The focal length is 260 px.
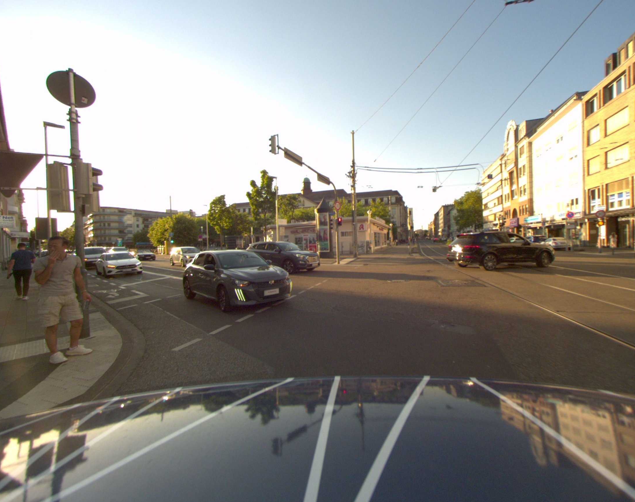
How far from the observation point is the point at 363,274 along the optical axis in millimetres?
12777

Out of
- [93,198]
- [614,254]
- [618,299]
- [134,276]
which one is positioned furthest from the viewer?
[614,254]

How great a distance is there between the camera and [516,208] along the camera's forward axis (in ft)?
150

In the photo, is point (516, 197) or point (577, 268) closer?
point (577, 268)

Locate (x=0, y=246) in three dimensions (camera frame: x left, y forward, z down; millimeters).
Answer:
(22706, 20895, -381)

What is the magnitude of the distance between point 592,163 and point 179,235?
194 feet

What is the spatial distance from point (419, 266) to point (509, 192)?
4719 cm

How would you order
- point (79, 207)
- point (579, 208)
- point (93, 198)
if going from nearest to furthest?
1. point (93, 198)
2. point (79, 207)
3. point (579, 208)

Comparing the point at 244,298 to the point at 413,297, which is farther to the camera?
the point at 413,297

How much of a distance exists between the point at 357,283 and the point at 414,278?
2.48 metres

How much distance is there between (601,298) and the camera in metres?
6.10

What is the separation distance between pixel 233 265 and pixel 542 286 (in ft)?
31.9

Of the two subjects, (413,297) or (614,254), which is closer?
(413,297)

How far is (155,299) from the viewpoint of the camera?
30.4 ft

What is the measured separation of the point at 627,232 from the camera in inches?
871

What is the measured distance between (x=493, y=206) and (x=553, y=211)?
28.0m

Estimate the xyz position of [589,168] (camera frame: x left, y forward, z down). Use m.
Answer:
(-29.35, 26.06, -8.91)

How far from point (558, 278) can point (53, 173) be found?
1422cm

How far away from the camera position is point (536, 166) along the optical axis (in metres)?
38.0

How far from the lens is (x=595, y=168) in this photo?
82.4ft

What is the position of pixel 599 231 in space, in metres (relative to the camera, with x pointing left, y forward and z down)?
(-30.28, 26.00, -2.02)

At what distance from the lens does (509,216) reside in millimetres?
49587

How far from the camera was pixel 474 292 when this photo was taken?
748cm
